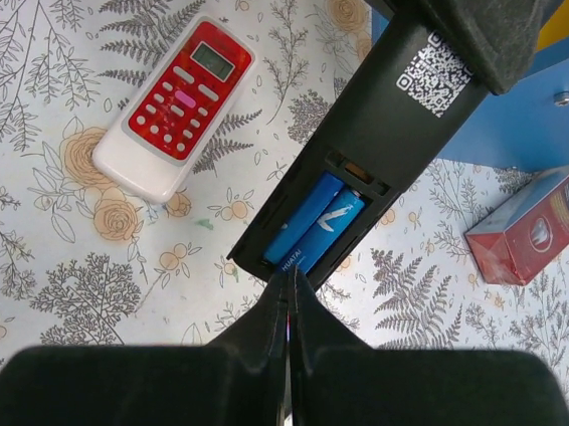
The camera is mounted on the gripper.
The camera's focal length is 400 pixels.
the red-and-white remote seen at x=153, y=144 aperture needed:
0.052 metres
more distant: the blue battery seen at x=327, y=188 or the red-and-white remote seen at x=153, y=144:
the red-and-white remote
